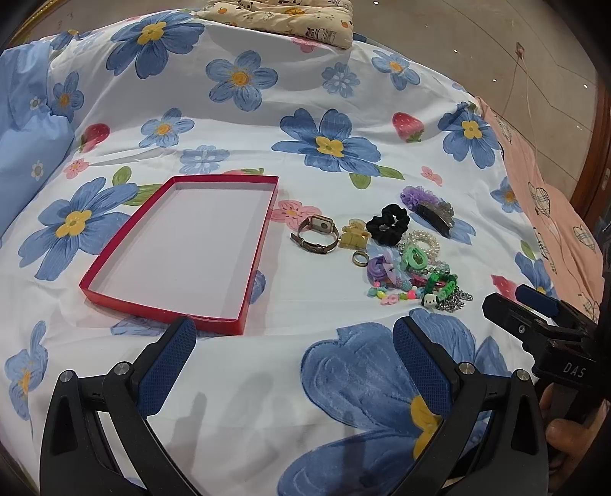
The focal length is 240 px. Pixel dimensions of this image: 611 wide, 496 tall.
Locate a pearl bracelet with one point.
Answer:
[420, 241]

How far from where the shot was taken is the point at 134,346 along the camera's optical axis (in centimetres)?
14.4

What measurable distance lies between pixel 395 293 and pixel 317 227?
145 mm

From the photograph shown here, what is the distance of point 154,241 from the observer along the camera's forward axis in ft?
0.958

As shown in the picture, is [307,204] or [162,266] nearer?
[162,266]

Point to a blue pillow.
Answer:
[27,152]

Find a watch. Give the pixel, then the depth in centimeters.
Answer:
(316, 235), 33.0 centimeters

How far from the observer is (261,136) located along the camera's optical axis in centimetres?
52.9

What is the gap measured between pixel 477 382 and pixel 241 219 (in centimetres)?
33.5

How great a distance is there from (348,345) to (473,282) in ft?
0.840

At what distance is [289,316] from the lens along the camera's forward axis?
0.741 ft

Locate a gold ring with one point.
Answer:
(360, 258)

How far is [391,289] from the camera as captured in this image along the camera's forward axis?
26.8 centimetres

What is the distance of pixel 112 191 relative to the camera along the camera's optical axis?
1.160 feet

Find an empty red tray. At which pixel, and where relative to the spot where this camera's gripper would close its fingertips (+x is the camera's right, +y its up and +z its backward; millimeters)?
(160, 311), offset (-121, -20, -54)

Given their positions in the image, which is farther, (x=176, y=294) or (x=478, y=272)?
(x=478, y=272)

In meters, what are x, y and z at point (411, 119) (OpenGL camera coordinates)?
(0.363, 0.407, -0.582)

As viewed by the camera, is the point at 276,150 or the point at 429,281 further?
the point at 276,150

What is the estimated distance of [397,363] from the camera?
0.580 ft

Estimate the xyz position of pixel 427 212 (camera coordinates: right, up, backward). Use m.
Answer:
(0.256, 0.074, -0.402)

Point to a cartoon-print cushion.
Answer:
(282, 16)

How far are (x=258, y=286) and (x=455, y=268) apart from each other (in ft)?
0.969

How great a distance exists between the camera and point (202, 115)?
49.1 centimetres
